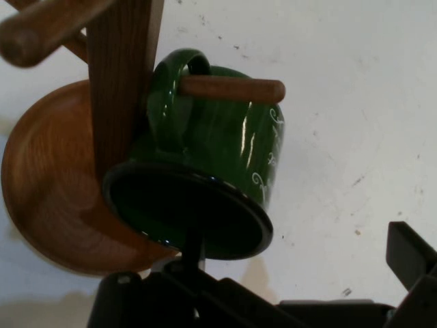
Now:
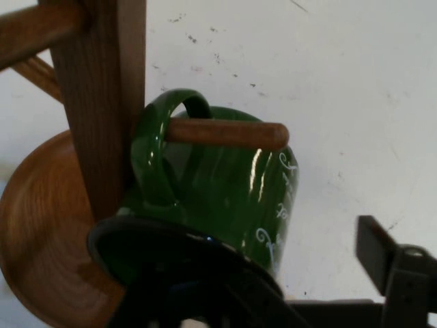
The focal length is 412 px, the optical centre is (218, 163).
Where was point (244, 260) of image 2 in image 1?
[242, 196]
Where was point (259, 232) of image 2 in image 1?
[254, 176]
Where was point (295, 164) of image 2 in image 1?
[282, 119]
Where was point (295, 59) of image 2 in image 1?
[276, 23]
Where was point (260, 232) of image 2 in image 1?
[255, 176]
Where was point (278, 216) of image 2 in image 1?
[269, 164]
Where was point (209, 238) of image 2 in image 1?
[213, 178]
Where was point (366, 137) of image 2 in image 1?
[339, 99]
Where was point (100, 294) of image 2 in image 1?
[102, 237]
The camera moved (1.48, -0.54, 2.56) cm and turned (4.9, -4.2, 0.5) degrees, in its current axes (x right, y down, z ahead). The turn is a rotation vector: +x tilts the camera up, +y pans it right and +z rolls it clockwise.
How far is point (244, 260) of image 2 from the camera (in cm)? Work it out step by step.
In image 1: (242, 196)
Lens distortion: small
Corrected for the turn = (242, 196) rotated by (-4.9, 4.2, -0.5) degrees = (273, 232)
Parallax in x = 273 - 244 = 29 px
Pixels from centre = 273 - 218 = 55 px
Depth = (focal length * move right - pixels from centre * move ahead) / parallax = (412 * 1.48 - 55 * 2.56) / 29 = (609.76 - 140.8) / 29 = 468.96 / 29 = 16.2 cm
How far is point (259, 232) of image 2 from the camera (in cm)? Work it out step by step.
In image 1: (254, 176)
Lens distortion: small
Corrected for the turn = (254, 176) rotated by (-4.9, 4.2, -0.5) degrees = (285, 211)
Parallax in x = 285 - 259 = 26 px
Pixels from centre = 285 - 218 = 67 px
Depth = (focal length * move right - pixels from centre * move ahead) / parallax = (412 * 1.48 - 67 * 2.56) / 26 = (609.76 - 171.52) / 26 = 438.24 / 26 = 16.9 cm
